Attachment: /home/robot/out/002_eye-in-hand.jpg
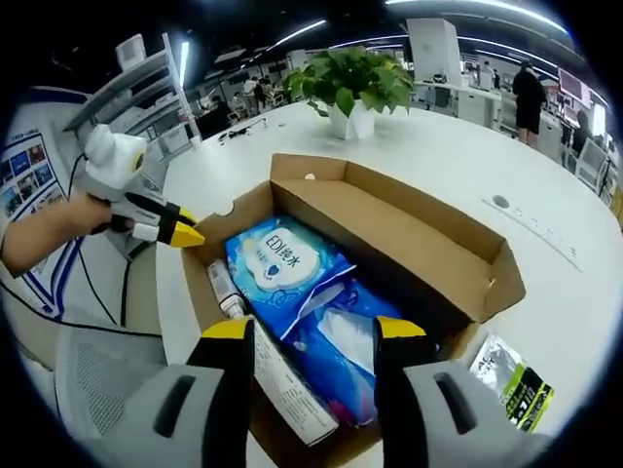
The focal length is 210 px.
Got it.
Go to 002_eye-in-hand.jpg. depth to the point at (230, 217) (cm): 26.8
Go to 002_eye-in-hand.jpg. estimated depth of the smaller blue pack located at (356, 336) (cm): 14.2
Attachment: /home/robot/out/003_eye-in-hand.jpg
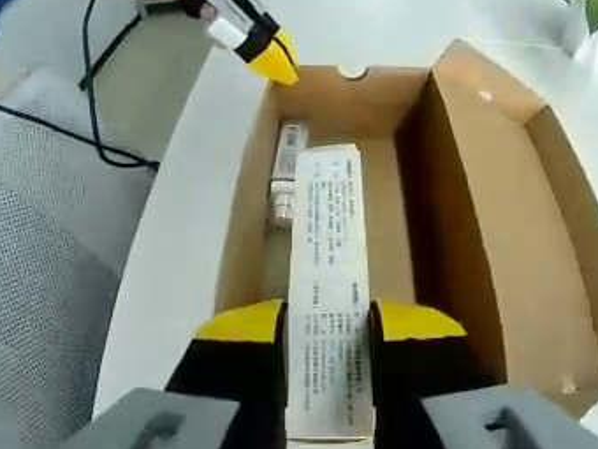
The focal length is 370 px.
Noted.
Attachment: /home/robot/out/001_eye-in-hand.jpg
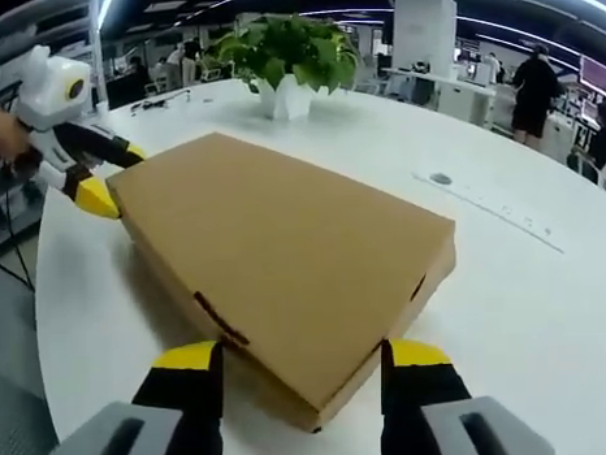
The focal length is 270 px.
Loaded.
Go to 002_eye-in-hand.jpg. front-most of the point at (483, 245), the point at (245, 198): point at (483, 245)
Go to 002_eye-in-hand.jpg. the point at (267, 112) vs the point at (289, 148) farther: point at (267, 112)
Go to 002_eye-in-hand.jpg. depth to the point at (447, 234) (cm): 23.2
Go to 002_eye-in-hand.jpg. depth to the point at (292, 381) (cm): 11.6
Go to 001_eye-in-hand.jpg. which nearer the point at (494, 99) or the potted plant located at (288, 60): potted plant located at (288, 60)
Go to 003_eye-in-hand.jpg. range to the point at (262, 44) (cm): 28.4
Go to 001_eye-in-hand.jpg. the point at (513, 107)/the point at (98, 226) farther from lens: point at (513, 107)
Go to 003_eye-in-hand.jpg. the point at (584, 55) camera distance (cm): 43.4
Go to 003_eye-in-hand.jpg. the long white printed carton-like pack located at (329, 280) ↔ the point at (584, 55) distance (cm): 62.5
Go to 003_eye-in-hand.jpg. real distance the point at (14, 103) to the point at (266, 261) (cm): 25.6
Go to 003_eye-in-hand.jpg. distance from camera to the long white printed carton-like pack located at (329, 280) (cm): 12.7
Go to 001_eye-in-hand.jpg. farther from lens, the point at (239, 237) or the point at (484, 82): point at (484, 82)
